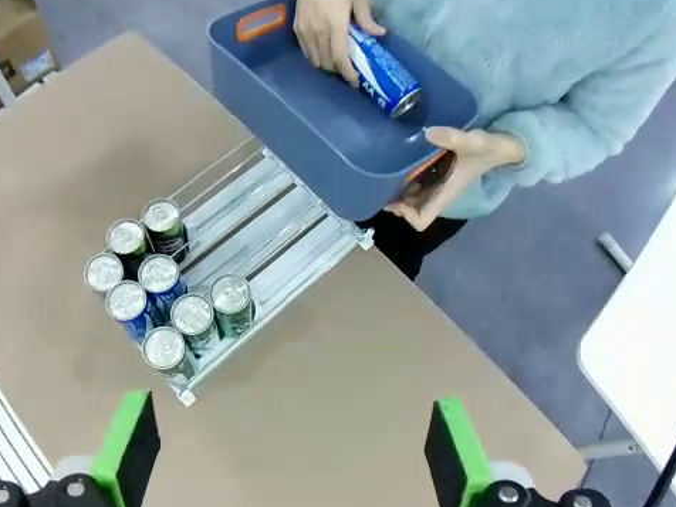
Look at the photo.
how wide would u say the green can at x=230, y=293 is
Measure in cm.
4.6 cm

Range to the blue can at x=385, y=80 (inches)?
22.7 in

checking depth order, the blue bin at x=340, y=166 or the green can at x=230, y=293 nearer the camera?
the blue bin

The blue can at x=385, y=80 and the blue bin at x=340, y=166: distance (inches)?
6.3 in

